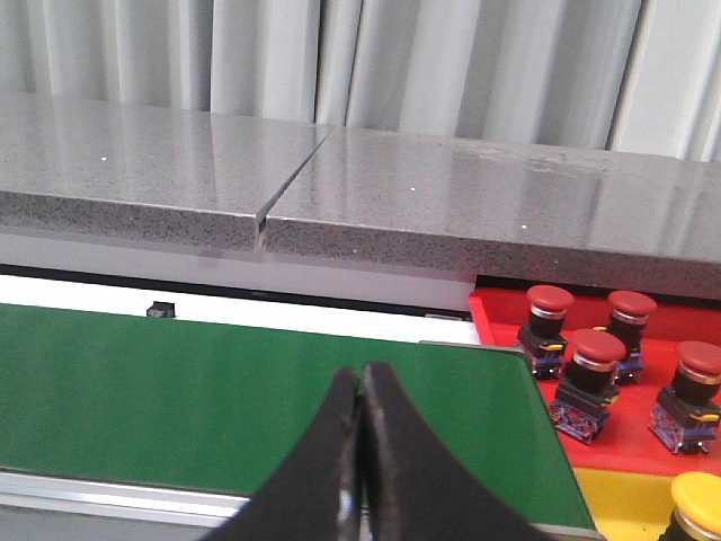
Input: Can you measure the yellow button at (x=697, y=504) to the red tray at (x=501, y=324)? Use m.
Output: About 0.309 m.
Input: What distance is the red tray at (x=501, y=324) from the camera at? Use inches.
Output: About 22.3 in from the camera.
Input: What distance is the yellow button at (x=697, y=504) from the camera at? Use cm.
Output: Its depth is about 26.2 cm.
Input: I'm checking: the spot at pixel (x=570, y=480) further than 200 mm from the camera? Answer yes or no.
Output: yes
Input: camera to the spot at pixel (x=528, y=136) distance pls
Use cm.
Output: 111.0 cm.
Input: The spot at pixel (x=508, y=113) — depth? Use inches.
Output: The depth is 44.4 in.
